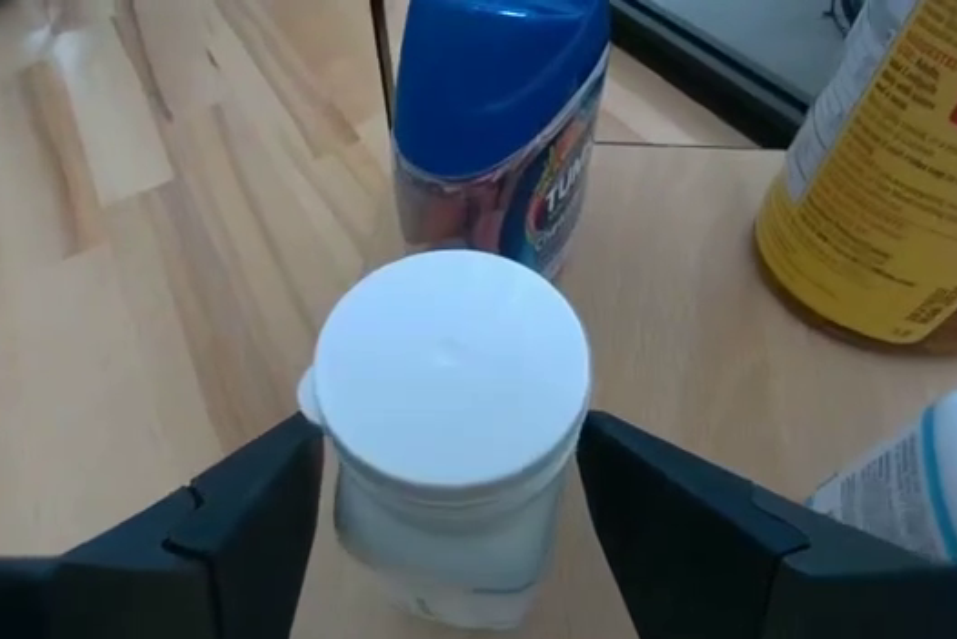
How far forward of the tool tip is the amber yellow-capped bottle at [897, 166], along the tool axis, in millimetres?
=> approx. 36 millimetres
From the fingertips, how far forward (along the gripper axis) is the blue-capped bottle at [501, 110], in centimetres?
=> approx. 3.4 centimetres
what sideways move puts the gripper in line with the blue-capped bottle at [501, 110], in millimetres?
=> 10 millimetres right
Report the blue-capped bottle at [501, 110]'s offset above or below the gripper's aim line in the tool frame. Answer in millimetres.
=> 55 millimetres up
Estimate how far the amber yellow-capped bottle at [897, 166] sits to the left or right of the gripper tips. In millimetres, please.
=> 97 millimetres right
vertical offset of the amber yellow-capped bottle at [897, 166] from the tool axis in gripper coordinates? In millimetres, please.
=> 44 millimetres up
